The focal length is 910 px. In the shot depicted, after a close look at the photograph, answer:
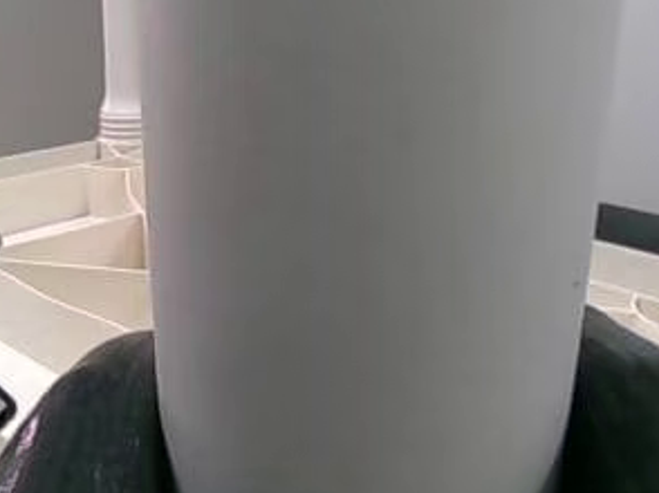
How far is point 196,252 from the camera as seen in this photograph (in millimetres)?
64

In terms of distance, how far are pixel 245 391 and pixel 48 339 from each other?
0.28 m

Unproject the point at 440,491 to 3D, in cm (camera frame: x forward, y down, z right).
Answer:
(6.4, 1.7, 0.8)

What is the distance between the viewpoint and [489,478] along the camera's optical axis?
66mm

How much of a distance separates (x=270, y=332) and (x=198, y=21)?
0.02m

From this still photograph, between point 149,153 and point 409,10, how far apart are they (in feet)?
0.07

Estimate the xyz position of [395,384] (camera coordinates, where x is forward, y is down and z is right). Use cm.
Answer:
(6.2, 0.9, 0.4)

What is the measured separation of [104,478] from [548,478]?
0.110 ft

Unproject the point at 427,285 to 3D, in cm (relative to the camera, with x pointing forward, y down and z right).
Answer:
(6.1, 0.3, 0.6)

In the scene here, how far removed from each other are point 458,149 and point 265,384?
0.02m

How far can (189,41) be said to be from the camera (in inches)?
2.44

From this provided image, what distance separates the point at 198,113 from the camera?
0.204 feet

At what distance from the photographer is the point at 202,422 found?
6.7 cm

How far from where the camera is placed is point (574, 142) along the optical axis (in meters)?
0.06

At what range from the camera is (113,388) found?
0.232ft

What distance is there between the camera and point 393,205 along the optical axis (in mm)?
60

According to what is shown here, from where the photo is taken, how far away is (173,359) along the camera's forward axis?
2.70 inches

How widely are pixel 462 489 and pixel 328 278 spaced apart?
1.8 cm
